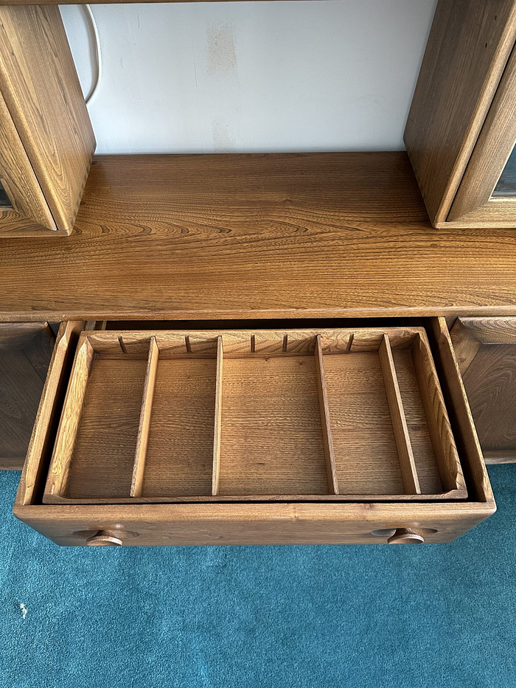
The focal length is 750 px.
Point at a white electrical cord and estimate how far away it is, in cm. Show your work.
Position in the image: (96, 54)
Opposite edges: (87, 104), (88, 4)
Span in the image = √((88 − 87)² + (104 − 4)²) = 100 px
Physical span ≈ 18.0 cm
Depth = focal length × physical span / span in the image = 750 × 18.0 / 100 = 135.0 cm
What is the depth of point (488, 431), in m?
1.511
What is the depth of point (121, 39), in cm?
130.9
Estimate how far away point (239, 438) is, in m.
1.242
